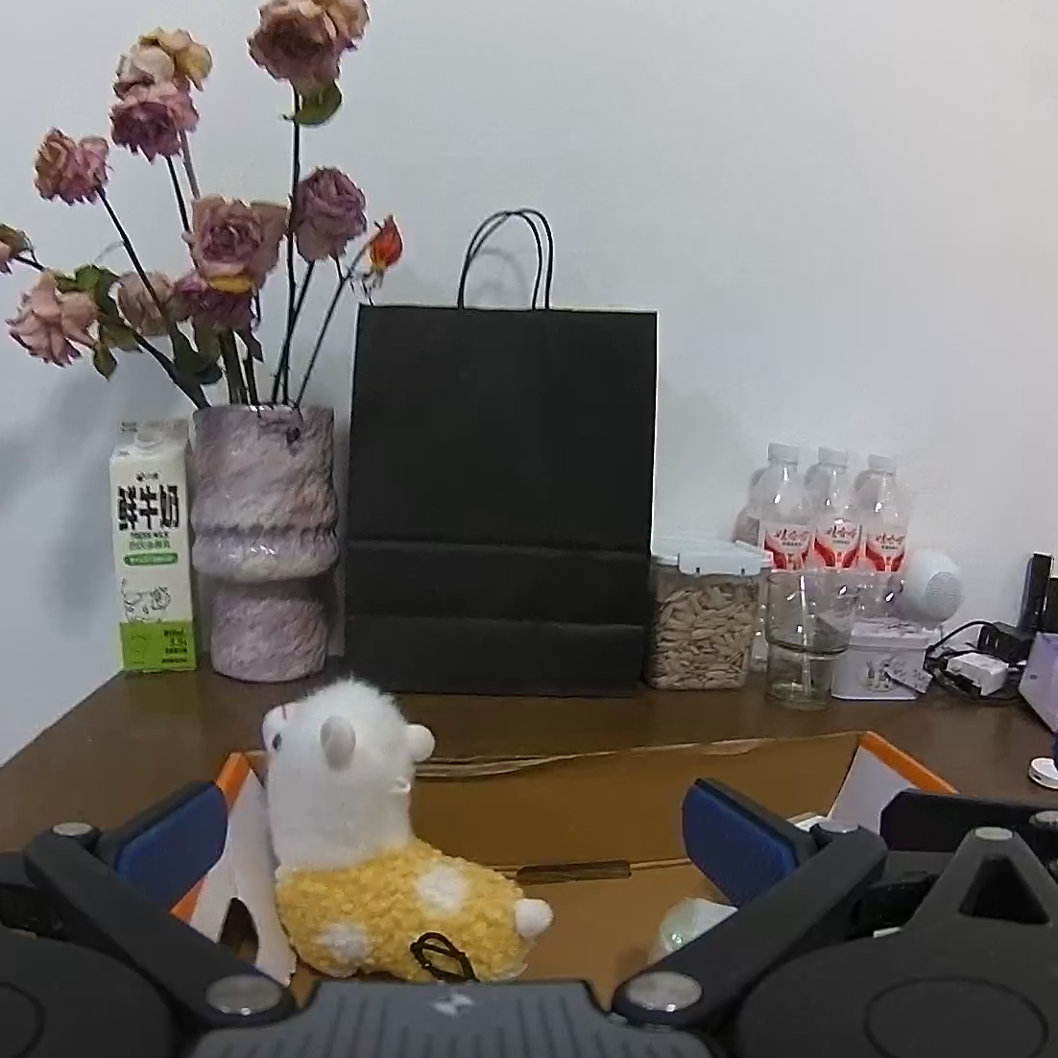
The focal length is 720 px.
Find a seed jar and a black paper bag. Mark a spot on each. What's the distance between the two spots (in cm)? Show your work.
Seed jar: pixel (703, 619), depth ~ 60.3 cm
Black paper bag: pixel (501, 504), depth ~ 58.3 cm
Difference in the image plane ~ 20.2 cm
Depth difference = 60.3 - 58.3 = 2.0 cm
Distance = sqrt(difference in the image plane**2 + depth difference**2) = sqrt(20.2**2 + 2.0**2) = 20.3 cm
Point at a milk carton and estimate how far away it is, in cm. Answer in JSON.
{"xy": [153, 562], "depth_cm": 61.2}
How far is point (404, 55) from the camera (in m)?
0.581
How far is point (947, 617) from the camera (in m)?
0.647
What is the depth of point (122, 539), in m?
0.601
